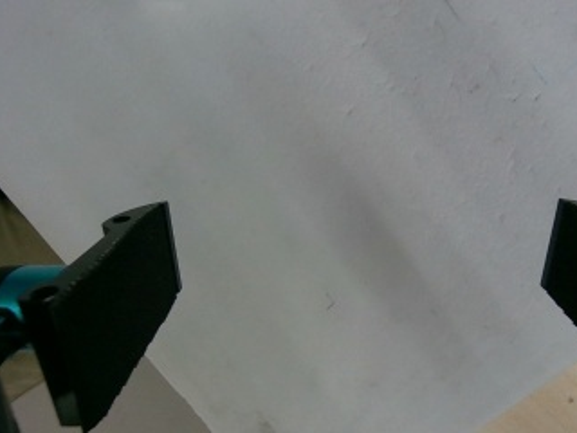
Estimate how far from the lens point [565, 161] is. Report lengths in cm. Just the number. Answer: 17.9
Point [318, 217] is how far from the camera (cm)? Just the number. Answer: 20.0
Point [94, 141] — depth (cm)? Just the number. Answer: 21.2
For the log: distance between point [183, 85] and point [565, 161] (cm)? Just the number. Answer: 19.3
how far away is point [372, 354] from point [318, 217]
Report lengths in cm. Just the number. Answer: 7.8
